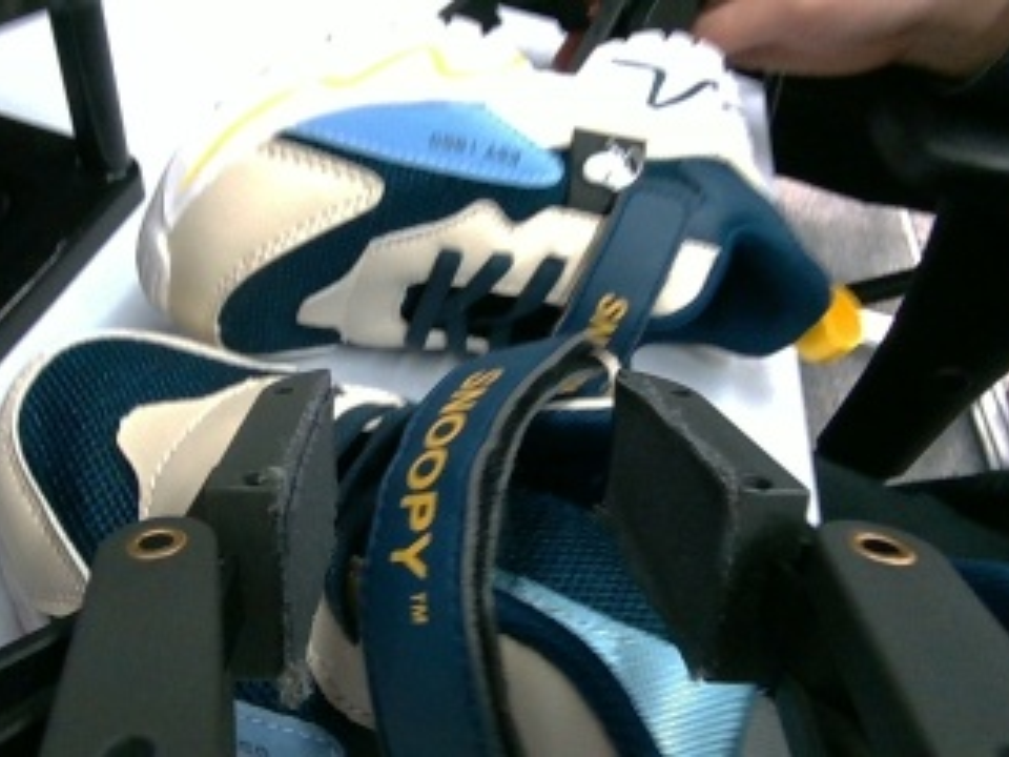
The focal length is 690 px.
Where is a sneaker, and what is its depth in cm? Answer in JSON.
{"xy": [405, 212], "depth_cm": 17.2}
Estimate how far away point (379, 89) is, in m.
0.17
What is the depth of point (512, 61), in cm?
19.2
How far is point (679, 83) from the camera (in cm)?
22.2
